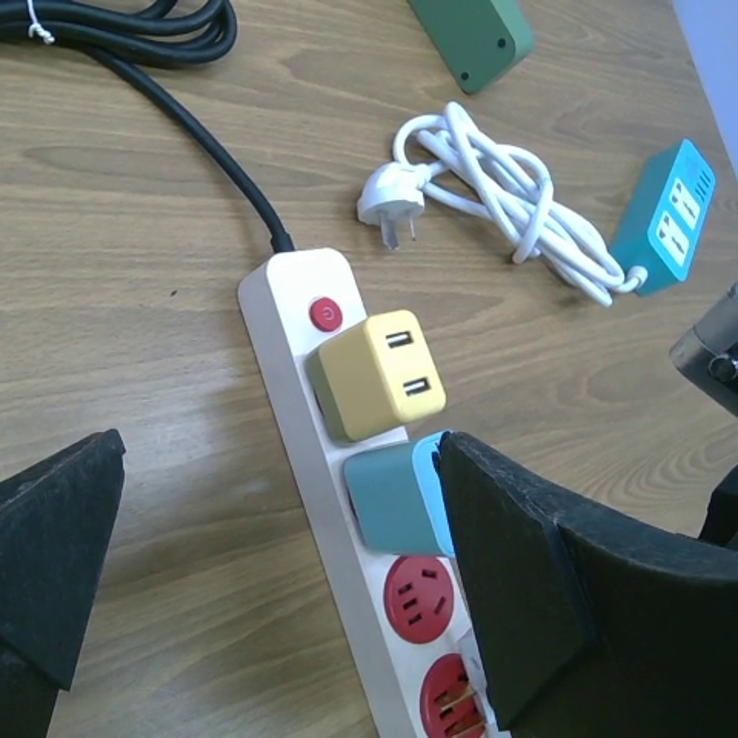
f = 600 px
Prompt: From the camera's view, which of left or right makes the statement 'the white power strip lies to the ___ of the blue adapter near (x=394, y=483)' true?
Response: Left

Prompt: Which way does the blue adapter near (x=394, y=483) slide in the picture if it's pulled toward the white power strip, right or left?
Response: Left

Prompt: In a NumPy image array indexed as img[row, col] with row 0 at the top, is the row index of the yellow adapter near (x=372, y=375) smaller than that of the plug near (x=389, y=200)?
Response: No

